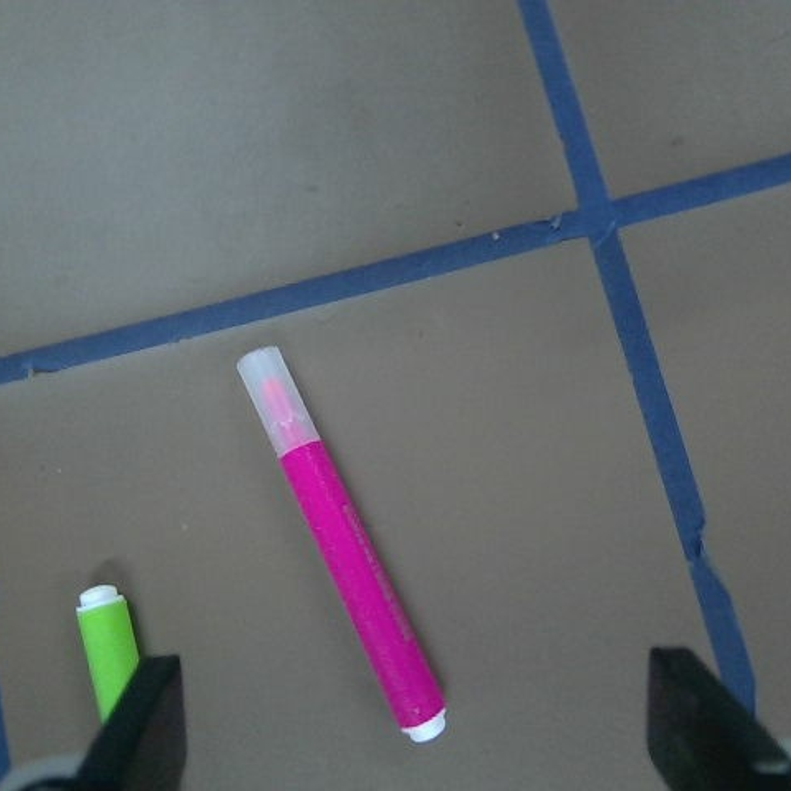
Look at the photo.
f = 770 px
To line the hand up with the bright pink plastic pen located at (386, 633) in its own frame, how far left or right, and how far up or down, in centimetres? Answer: Go 0.2 cm left and 2.5 cm down.
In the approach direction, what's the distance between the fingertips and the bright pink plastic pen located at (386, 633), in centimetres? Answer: 7.6 cm or so.
